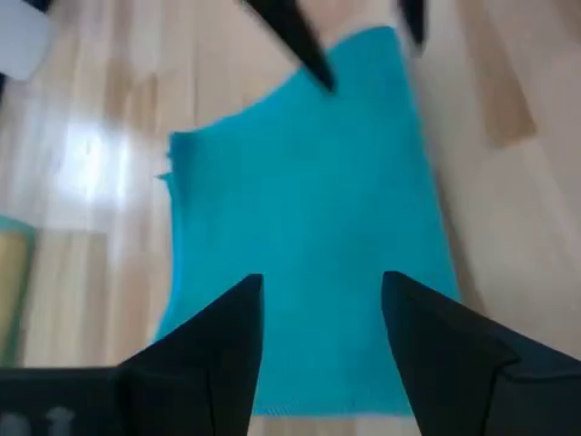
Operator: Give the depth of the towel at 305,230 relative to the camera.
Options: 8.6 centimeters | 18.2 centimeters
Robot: 18.2 centimeters
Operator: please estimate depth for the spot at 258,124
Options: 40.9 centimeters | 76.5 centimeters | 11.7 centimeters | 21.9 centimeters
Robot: 21.9 centimeters
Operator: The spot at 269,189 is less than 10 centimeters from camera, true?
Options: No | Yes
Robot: No
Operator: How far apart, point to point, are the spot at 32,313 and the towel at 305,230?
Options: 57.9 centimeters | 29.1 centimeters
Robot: 29.1 centimeters
